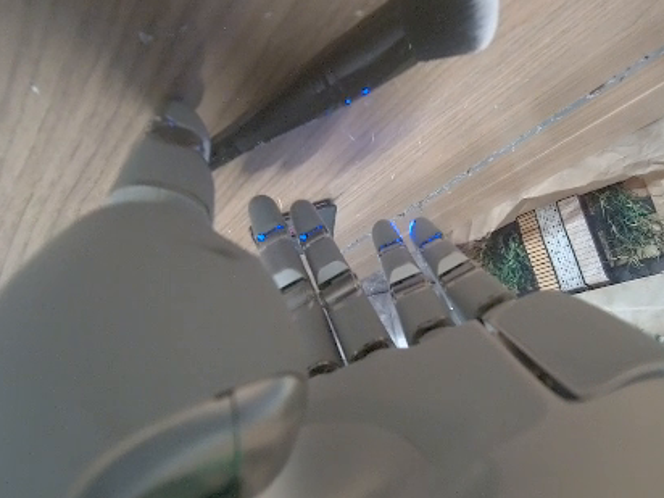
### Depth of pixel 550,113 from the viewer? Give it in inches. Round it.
11

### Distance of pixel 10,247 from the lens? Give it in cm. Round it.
18

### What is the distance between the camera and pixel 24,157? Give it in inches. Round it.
5

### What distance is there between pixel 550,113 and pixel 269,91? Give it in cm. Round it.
24

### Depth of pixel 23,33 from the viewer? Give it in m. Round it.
0.10

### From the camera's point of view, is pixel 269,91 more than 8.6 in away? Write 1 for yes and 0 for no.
0

